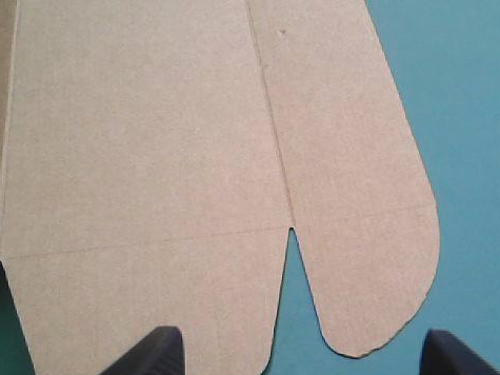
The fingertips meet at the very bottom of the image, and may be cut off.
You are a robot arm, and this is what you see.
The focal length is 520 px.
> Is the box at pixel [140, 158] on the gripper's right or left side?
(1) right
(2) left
2
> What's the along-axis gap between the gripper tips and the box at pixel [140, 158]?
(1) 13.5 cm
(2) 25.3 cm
2
